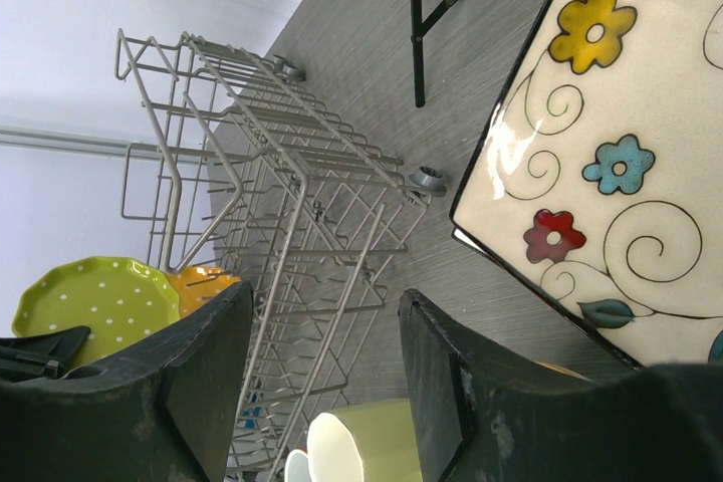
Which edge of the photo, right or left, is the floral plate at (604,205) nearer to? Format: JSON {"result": "right"}
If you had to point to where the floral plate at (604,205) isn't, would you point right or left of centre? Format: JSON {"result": "left"}
